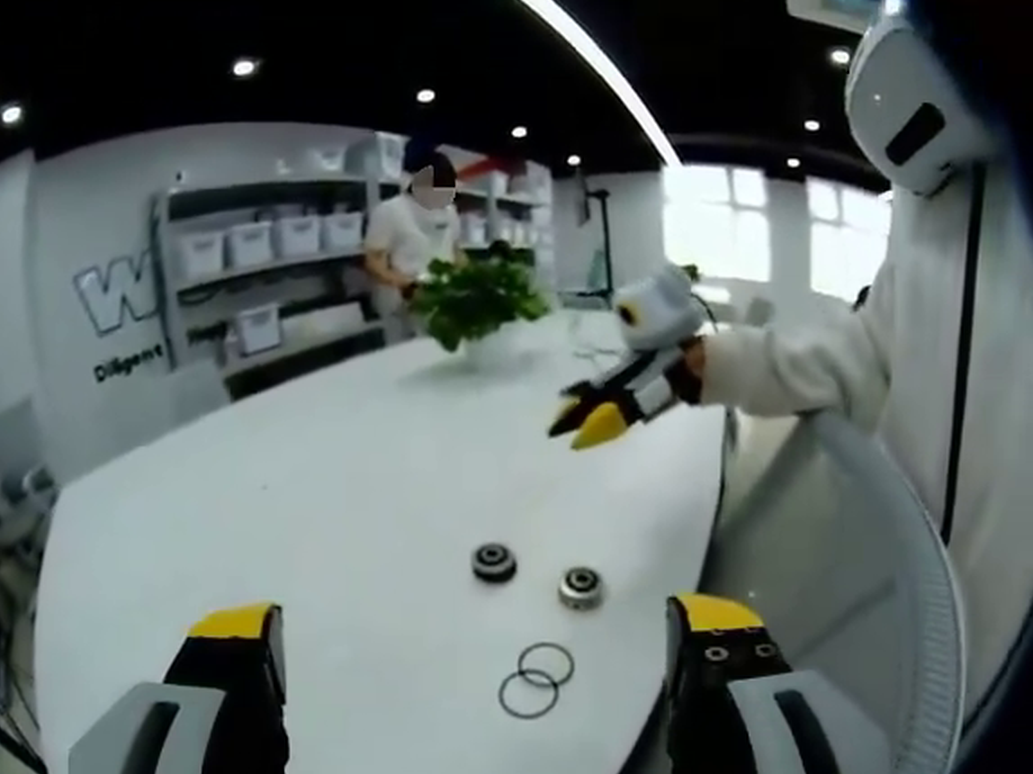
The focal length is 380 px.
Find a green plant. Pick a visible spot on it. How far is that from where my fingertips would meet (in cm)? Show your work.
Where the fingertips would meet: at (481, 609), depth: about 11.6 cm
Green plant: at (467, 301), depth: about 88.6 cm
Ahead = object depth - fingertip depth = 88.6 - 11.6 = 77.0 cm
Right of the fingertips: about -1.2 cm
Down from the fingertips: about -36.7 cm
Distance = sqrt(ahead^2 + right^2 + down^2) = sqrt(77.0^2 + (-1.2)^2 + (-36.7)^2) = 85.3 cm
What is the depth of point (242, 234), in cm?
168.5
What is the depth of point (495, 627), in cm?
29.9
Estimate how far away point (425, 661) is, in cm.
27.0
